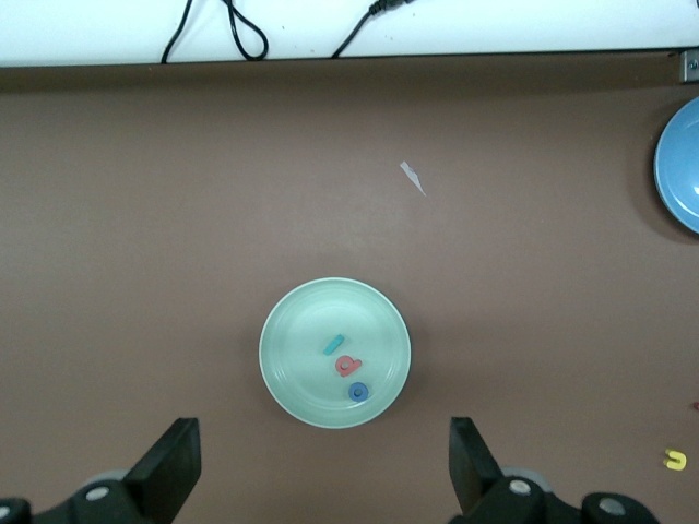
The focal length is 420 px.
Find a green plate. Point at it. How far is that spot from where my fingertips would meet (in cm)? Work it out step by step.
Where the fingertips would meet: at (326, 426), depth ≈ 16.4 cm
Green plate: at (326, 308), depth ≈ 56.9 cm
Forward = object depth − fingertip depth = 56.9 − 16.4 = 40.5 cm
Right of the fingertips ≈ -2.6 cm
Down from the fingertips ≈ -0.6 cm
Total distance = √(forward² + right² + down²) = √(40.5² + (-2.6)² + (-0.6)²) = 40.6 cm
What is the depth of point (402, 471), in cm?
57.4
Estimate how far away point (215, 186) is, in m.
0.575
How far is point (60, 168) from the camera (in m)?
0.579
